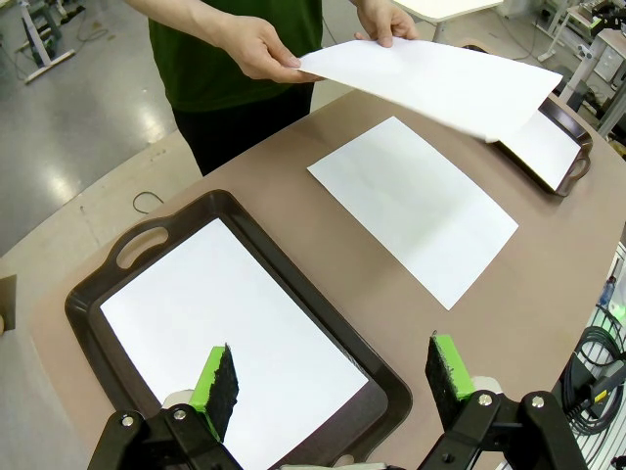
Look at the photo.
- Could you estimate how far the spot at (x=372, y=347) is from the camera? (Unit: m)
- Approximately 0.423 meters.
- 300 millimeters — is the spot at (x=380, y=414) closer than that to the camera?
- No.
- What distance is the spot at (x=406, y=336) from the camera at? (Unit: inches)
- Approximately 17.0 inches.
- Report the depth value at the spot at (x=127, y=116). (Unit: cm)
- Approximately 171.7 centimeters.
